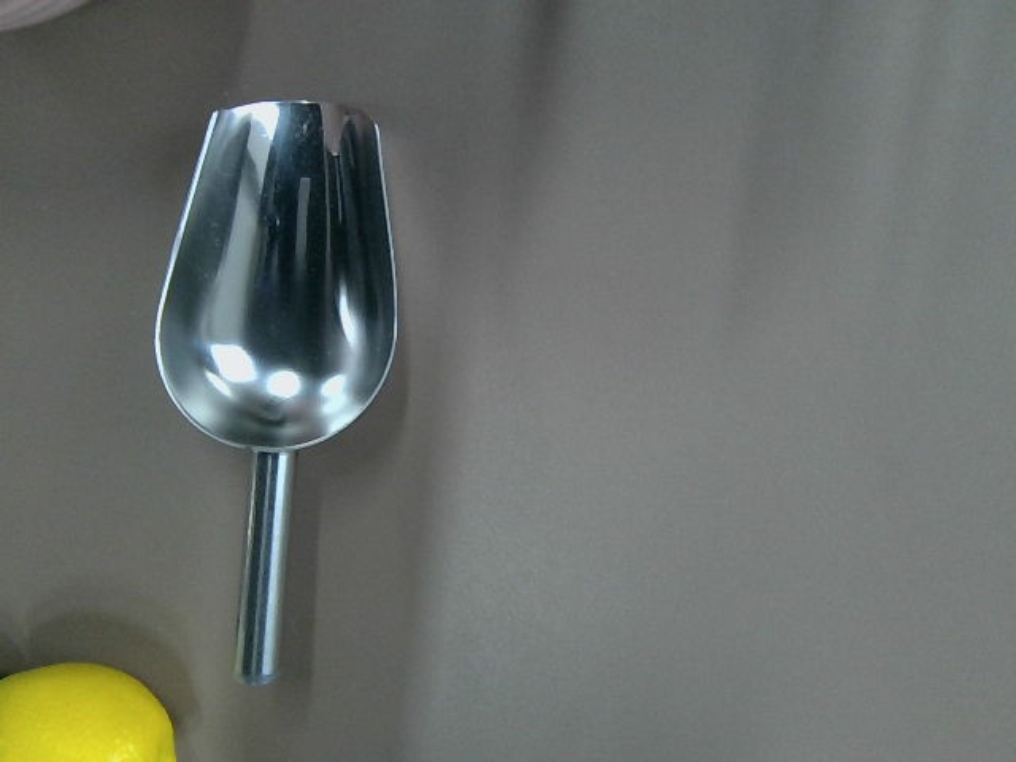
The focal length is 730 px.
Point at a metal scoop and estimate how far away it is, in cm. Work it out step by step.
Position in the image: (277, 308)
Edge pixels: (157, 362), (363, 411)
Size in pixels = √((363 − 157)² + (411 − 362)²) = 212 px
Real size ≈ 8.4 cm
Depth = focal length × real size / size in pixels = 730 × 8.4 / 212 = 28.9 cm
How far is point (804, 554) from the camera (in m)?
0.33
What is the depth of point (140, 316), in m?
0.34
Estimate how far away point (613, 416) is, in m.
0.33
